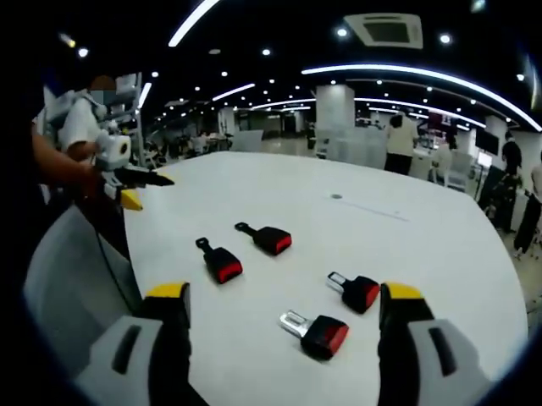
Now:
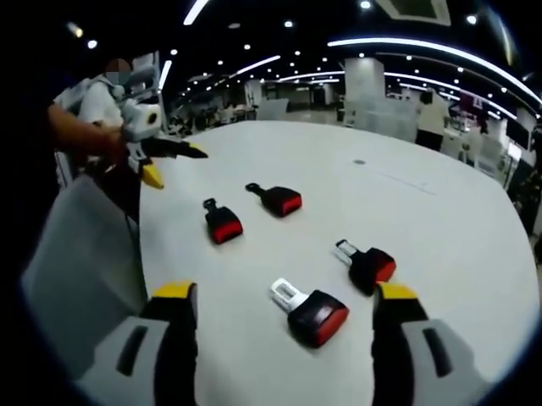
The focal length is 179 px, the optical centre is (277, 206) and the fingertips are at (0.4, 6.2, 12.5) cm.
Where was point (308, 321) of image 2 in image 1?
[318, 340]
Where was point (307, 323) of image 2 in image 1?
[317, 341]
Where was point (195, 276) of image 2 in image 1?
[202, 311]
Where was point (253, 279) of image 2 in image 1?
[260, 312]
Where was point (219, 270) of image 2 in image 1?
[226, 306]
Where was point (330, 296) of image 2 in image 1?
[333, 318]
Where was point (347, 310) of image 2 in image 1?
[348, 328]
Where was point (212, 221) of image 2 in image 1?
[212, 261]
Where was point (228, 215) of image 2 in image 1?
[226, 256]
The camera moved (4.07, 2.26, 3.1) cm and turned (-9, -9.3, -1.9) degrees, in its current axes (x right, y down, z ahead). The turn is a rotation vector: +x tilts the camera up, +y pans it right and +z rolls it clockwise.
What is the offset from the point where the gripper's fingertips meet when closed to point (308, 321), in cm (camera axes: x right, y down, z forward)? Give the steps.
Match in image 1: (318, 340)
Lens distortion: too large to triangulate
Depth by eye ~ 13.4 cm
Right of the camera ~ 2.8 cm
Down from the camera ~ 10.3 cm
From the fingertips = (right, down, depth) - fingertips = (2.8, 10.3, 13.4) - (0.4, 6.2, 12.5) = (2.4, 4.1, 0.9) cm
If I closed now, would that point be between the fingertips? no
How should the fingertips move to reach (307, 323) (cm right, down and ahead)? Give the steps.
Match in image 1: (317, 341)
Lens distortion: too large to triangulate
Depth by eye ~ 13.3 cm
Right of the camera ~ 2.7 cm
Down from the camera ~ 10.4 cm
From the fingertips = (right, down, depth) - fingertips = (2.7, 10.4, 13.3) - (0.4, 6.2, 12.5) = (2.3, 4.2, 0.8) cm
If I closed now, would that point be between the fingertips? no
